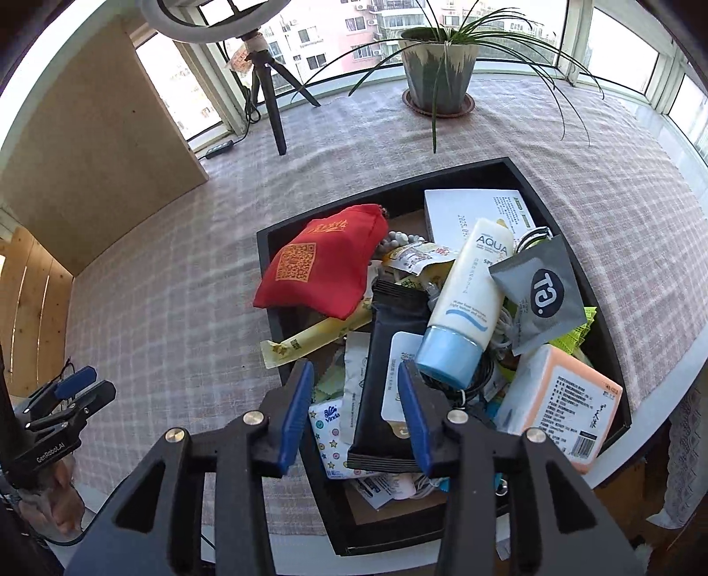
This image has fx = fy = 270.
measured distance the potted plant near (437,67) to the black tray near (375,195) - 9.3 in
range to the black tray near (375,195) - 10.8 in
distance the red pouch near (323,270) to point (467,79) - 14.8 in
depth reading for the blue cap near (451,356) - 6.5 in
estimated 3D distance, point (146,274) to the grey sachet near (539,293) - 20.8 in
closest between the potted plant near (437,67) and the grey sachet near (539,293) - the grey sachet
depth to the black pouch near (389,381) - 7.3 in
